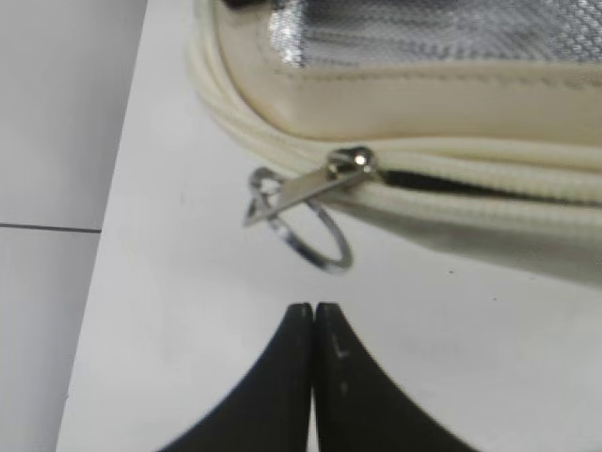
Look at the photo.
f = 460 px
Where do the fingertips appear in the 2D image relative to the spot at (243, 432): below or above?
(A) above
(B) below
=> (A) above
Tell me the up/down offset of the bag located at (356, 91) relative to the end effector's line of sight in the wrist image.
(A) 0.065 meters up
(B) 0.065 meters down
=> (A) 0.065 meters up
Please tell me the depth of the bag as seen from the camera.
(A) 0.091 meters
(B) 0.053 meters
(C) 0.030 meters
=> (A) 0.091 meters
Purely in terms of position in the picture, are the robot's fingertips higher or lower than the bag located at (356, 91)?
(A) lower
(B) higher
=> (A) lower
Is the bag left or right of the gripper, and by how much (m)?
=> 0.008 meters to the right
